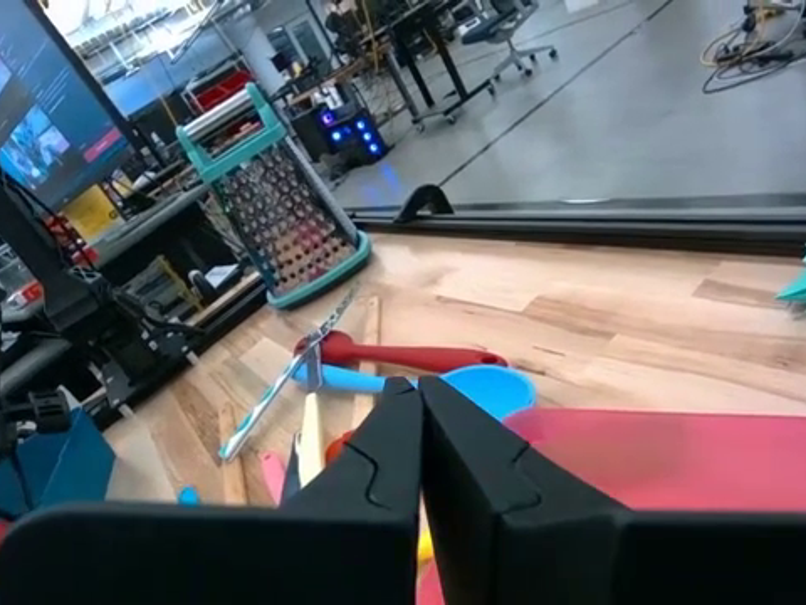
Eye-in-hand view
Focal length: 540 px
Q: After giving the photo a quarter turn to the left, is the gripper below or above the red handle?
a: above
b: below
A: b
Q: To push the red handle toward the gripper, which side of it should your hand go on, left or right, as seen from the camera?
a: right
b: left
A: a
